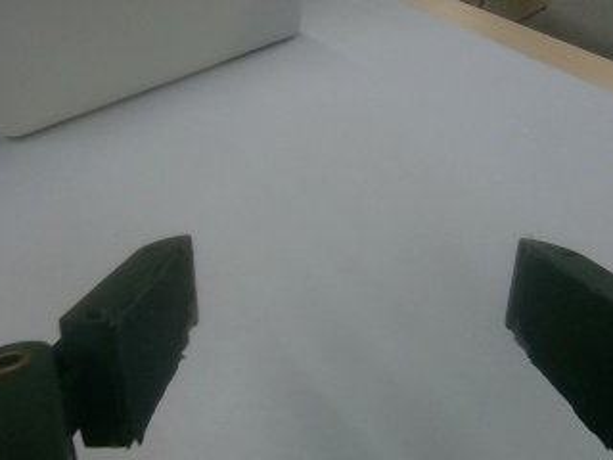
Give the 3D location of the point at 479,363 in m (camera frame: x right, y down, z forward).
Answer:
(0.077, 0.059, 0.183)

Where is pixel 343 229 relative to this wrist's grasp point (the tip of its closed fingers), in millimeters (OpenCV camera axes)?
(11, -7, 124)

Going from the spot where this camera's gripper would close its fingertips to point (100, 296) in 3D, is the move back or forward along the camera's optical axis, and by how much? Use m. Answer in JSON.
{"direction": "back", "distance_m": 0.041}

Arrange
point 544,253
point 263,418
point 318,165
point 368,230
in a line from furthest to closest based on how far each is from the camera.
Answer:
point 318,165 > point 368,230 > point 263,418 > point 544,253

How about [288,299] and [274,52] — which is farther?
[274,52]

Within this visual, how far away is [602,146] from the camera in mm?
270

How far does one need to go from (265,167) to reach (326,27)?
0.629 feet

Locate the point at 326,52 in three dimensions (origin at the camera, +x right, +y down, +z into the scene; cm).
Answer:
(1.7, -15.3, 35.7)

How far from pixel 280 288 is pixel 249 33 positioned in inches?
9.21

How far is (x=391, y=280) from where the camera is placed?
0.700ft

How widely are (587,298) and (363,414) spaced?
0.12 m

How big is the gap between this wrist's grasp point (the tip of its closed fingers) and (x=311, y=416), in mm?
94

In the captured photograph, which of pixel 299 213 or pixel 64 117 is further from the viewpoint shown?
pixel 64 117

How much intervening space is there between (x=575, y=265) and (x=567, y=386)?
23mm

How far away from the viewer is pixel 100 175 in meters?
0.27

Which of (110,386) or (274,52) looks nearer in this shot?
(110,386)

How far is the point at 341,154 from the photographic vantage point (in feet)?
0.91

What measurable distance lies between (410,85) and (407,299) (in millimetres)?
192

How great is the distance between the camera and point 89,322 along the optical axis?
0.06 metres

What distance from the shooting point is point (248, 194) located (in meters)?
0.26

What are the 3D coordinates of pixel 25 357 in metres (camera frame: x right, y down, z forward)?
(-0.042, 0.019, 0.063)

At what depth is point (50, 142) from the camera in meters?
0.29

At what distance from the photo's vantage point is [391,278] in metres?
0.21

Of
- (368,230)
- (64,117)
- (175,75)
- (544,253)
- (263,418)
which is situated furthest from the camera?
(175,75)

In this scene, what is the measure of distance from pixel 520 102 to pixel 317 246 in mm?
199

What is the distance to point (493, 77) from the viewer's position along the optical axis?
1.072 ft

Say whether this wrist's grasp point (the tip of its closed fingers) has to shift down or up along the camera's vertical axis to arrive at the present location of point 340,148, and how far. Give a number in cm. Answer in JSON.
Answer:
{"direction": "up", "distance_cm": 6.1}
